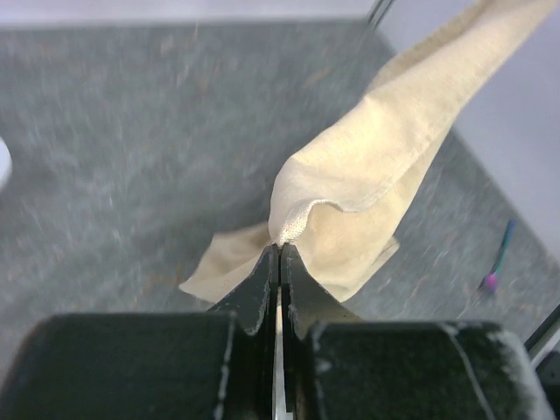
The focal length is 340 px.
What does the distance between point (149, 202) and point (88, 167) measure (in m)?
0.08

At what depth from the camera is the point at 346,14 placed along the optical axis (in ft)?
2.48

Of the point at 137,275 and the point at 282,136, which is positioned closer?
the point at 137,275

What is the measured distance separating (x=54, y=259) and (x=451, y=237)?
1.785 ft

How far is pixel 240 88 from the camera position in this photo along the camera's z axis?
0.53 meters

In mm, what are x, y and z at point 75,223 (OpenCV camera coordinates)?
(-221, 13, 360)

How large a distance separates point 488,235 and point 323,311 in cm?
61.1

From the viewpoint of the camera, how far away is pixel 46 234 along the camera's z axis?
0.35 metres

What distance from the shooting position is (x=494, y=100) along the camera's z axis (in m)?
0.66

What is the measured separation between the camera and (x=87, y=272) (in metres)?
0.34

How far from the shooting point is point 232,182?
1.479 ft

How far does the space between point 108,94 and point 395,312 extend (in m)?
0.47

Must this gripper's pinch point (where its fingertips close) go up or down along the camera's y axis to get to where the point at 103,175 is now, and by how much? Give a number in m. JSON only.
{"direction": "up", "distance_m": 0.060}

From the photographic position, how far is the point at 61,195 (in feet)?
1.21

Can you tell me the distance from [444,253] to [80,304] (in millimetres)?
491

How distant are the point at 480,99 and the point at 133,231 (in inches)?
26.80

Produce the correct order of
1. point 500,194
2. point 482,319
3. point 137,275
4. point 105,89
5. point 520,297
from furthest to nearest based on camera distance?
point 500,194 > point 520,297 > point 482,319 > point 105,89 > point 137,275

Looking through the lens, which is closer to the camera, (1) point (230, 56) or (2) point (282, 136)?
(2) point (282, 136)

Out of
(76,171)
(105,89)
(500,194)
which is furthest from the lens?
(500,194)

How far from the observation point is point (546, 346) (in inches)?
20.31

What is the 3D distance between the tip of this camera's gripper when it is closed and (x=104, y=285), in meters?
0.27

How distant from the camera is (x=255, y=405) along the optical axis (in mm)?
62

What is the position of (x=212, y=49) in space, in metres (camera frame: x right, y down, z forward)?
(-0.118, -0.262, 0.552)

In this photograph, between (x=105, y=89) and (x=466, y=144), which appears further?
(x=466, y=144)

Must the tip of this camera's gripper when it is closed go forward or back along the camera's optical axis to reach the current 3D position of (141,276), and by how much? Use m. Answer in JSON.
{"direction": "forward", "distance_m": 0.210}

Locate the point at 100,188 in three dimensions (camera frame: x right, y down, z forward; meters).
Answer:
(-0.209, -0.026, 0.386)

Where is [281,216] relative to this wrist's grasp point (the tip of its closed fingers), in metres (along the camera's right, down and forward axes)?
(0.000, -0.016, 0.006)
